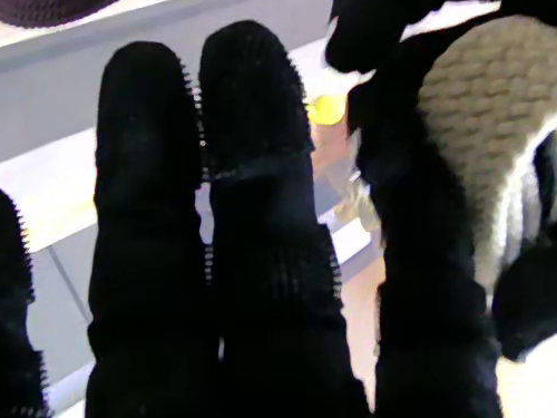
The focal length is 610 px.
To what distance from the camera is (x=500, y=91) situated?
0.131 meters

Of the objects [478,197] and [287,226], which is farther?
[478,197]

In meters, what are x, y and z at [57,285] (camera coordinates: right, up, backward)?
(-0.157, -0.053, -0.436)

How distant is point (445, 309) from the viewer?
0.125 meters

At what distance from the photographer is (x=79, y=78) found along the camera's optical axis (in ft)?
1.576

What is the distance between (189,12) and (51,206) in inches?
8.76

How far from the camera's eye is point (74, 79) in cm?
47.8

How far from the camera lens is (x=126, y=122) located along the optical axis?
107 mm

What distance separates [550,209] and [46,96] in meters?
0.405

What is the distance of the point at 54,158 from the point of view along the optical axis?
0.454 meters

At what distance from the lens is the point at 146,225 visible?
0.364 feet

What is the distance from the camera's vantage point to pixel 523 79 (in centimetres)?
12.8

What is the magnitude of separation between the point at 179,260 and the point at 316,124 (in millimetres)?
488

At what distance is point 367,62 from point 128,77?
0.076 metres

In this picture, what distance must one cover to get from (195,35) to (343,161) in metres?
0.184

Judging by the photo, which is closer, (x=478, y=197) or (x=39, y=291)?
(x=478, y=197)

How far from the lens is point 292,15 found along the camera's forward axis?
23.89 inches

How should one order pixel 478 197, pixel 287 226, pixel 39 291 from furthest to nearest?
1. pixel 39 291
2. pixel 478 197
3. pixel 287 226

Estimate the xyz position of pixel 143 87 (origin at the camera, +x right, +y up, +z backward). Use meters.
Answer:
(-0.024, 0.022, -0.106)

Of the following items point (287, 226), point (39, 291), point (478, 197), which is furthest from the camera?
point (39, 291)

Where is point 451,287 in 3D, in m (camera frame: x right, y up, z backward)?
(0.035, -0.015, -0.126)

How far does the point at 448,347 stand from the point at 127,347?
60mm
